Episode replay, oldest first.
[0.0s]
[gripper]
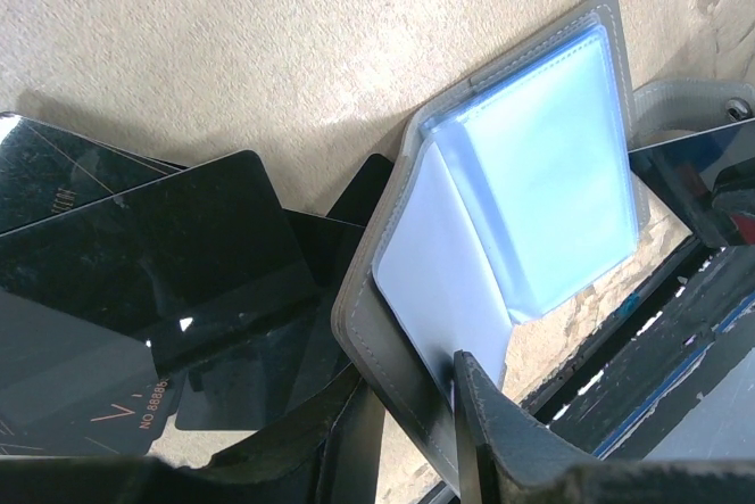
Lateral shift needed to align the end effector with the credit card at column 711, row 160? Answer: right 0.108 m
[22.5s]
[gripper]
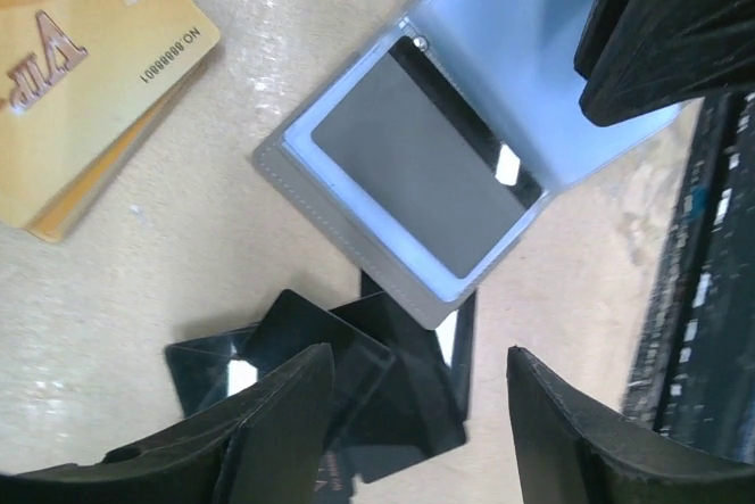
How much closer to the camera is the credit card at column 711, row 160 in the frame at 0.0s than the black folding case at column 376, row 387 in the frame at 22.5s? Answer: 0.034 m
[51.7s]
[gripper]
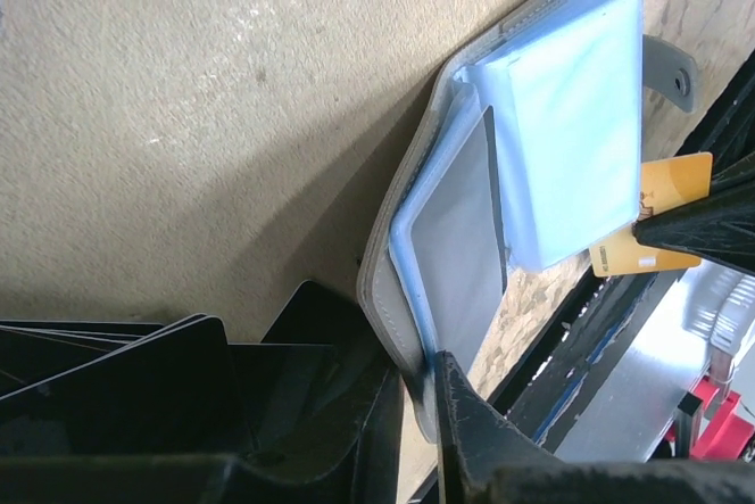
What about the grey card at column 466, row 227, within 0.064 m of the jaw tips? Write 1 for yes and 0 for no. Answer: 1
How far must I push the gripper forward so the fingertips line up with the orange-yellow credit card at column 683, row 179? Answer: 0.088 m
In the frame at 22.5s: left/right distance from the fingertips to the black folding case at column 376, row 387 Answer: left 0.022 m
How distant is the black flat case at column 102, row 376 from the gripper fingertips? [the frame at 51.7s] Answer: 0.079 m
